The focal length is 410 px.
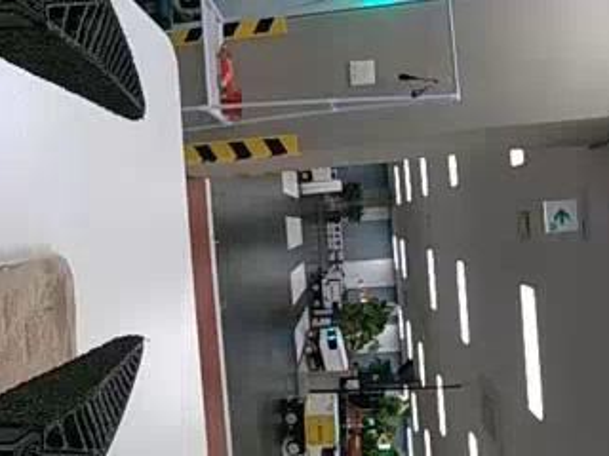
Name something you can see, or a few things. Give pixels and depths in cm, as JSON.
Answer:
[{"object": "towel", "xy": [21, 329], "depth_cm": 28.7}]

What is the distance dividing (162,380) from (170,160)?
281mm

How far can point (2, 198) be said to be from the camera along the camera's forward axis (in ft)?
0.942

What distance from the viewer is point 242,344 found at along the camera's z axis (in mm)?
3771

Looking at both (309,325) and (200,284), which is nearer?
(200,284)

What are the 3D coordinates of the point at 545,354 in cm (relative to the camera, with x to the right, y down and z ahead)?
(217.9, 114.6, 367.2)

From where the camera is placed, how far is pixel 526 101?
199.5 cm

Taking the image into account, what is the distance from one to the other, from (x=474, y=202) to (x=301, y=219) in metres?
4.115

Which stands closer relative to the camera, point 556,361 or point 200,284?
point 200,284

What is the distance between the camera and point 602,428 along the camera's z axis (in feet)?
9.417

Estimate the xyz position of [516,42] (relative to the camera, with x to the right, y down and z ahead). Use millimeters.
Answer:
(1053, -921, 2007)

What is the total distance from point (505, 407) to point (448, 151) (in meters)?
3.766

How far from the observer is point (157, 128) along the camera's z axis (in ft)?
1.713

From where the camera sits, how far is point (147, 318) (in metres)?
0.468

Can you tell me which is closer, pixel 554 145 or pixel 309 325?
pixel 554 145

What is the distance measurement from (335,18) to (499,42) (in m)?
0.830

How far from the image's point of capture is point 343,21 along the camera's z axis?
2.109 meters

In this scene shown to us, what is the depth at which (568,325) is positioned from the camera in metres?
3.229
